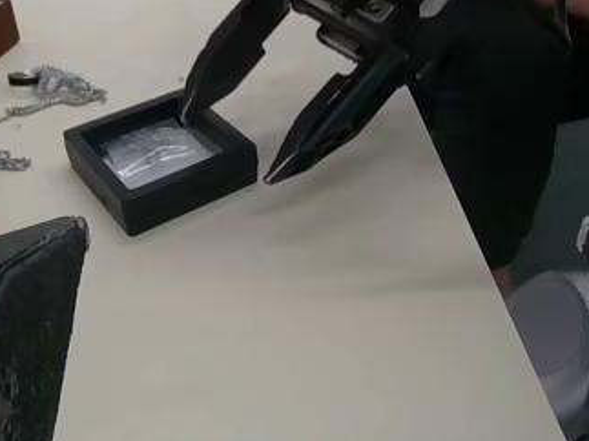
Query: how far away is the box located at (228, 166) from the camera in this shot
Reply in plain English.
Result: The distance between the camera and the box located at (228, 166) comes out to 32.4 cm.
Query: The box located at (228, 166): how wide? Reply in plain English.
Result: The width across the box located at (228, 166) works out to 7.1 cm.
